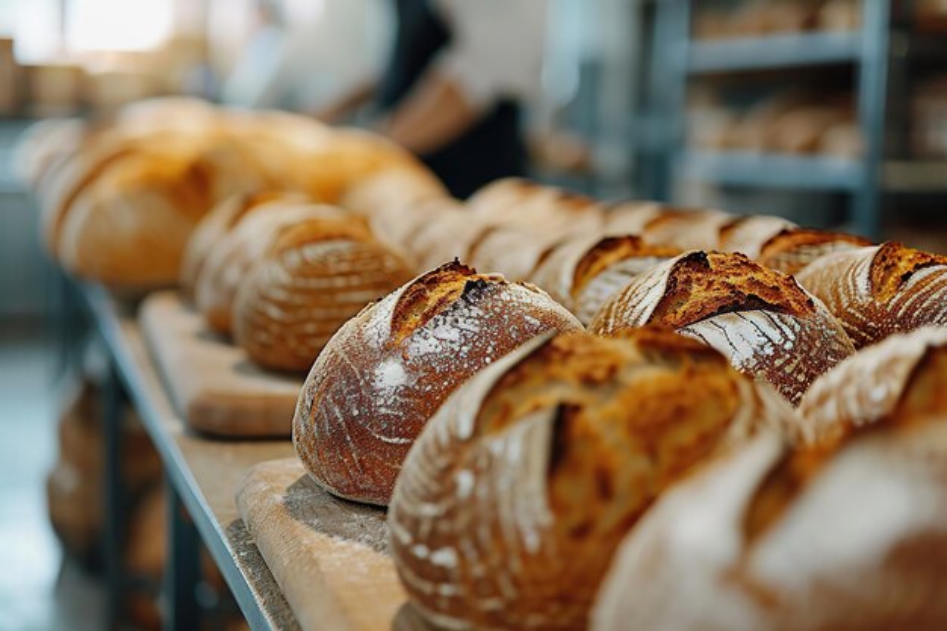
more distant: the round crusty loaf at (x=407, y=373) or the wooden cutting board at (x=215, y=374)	The wooden cutting board.
